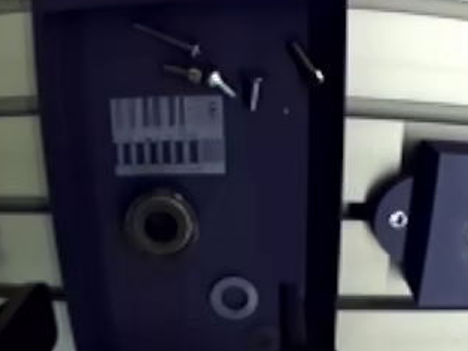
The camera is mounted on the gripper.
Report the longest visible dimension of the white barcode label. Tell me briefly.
5.0 centimetres or so.
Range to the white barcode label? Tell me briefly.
I'd say 25.0 centimetres.
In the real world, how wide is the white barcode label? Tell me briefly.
I'd say 3.4 centimetres.
